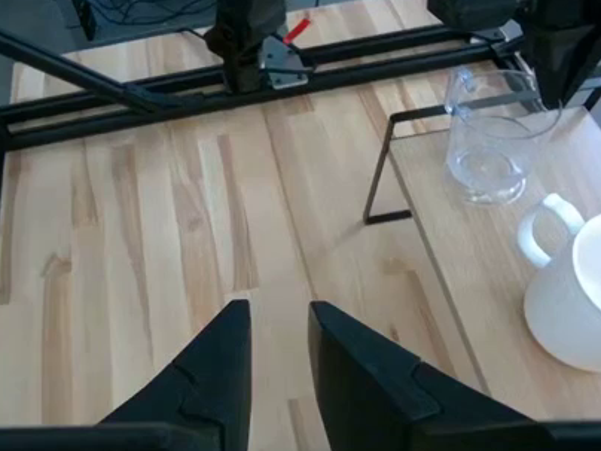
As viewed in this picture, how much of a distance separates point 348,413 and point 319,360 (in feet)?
0.06

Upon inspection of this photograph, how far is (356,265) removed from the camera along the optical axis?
0.57 meters

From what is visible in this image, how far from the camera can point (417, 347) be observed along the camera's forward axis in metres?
0.52

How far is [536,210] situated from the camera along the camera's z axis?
35.9cm

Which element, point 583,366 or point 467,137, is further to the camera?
point 467,137

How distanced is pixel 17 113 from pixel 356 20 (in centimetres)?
53.4

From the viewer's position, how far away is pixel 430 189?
447mm

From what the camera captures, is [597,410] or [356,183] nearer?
[597,410]

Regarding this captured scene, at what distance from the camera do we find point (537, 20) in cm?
32.7

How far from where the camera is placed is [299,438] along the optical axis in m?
0.47

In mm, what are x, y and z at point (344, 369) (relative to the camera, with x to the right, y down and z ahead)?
(7, 25, 85)

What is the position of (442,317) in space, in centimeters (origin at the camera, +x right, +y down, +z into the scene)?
(15.2, 10.0, 54.1)

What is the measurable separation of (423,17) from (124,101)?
18.88 inches

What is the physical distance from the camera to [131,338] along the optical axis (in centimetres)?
51.7

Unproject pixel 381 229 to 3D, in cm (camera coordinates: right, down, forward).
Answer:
(9.5, 0.6, 59.7)

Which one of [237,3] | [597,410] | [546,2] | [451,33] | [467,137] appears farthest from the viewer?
[451,33]

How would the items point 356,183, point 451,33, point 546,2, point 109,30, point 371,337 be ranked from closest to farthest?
point 371,337, point 546,2, point 356,183, point 451,33, point 109,30

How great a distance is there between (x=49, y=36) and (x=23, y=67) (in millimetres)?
1482

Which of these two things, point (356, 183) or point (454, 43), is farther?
point (454, 43)

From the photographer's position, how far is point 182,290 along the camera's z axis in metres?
0.55

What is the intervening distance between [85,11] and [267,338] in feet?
5.84

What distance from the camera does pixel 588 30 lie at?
329 mm

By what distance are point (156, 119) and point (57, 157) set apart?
0.15m
